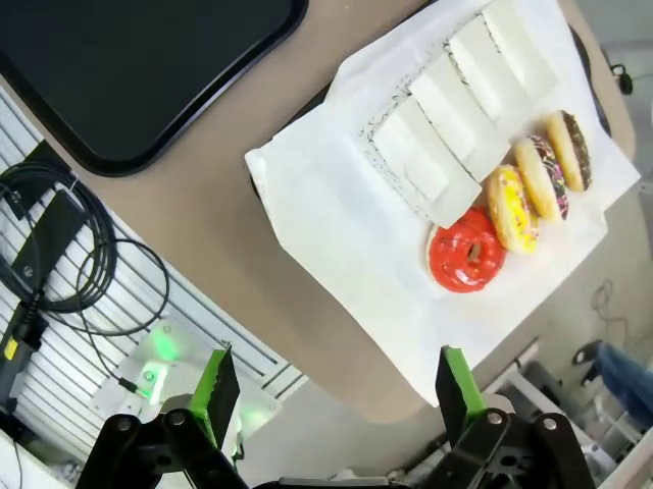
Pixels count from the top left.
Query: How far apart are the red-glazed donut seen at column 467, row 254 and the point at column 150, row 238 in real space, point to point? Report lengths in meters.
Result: ~0.306 meters
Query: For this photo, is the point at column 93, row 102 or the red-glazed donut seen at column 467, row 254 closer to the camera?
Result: Going with the point at column 93, row 102.
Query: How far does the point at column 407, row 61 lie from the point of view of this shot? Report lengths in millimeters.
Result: Around 287 millimeters.
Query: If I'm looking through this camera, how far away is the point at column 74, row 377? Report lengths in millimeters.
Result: 482 millimeters.
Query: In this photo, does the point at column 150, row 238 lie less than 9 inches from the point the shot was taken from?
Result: no
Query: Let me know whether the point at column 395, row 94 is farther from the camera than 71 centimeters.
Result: no
